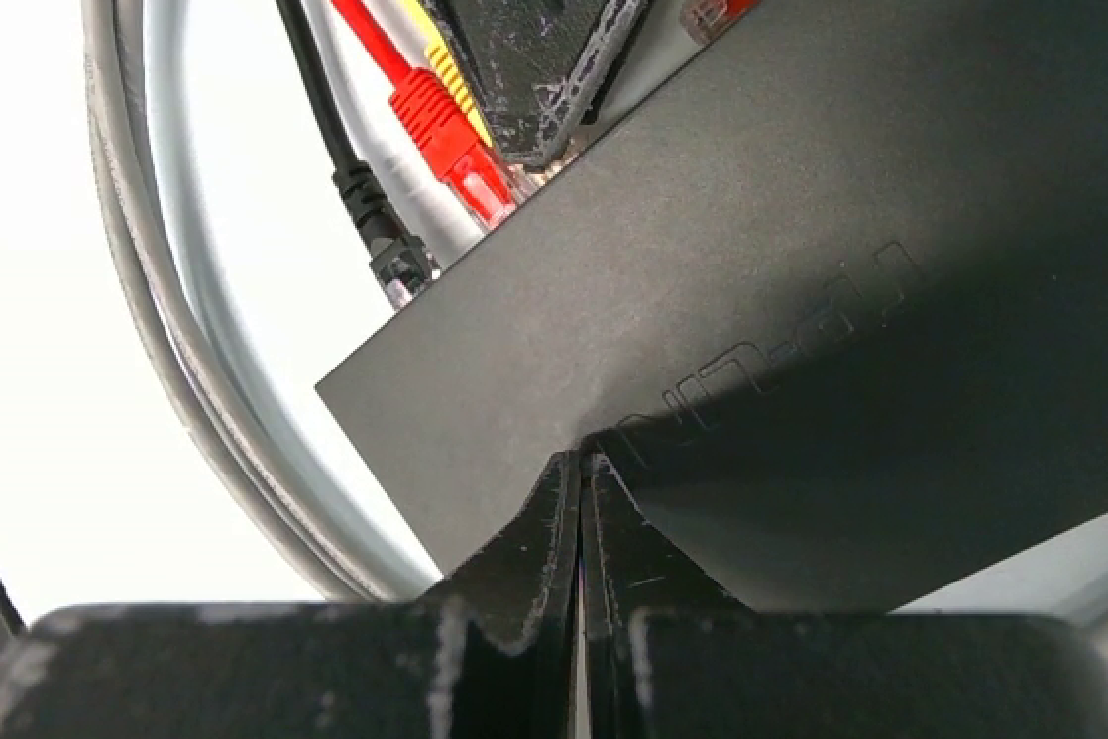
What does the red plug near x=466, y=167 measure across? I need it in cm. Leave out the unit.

1.1

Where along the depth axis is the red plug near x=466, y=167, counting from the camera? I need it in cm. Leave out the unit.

15.4

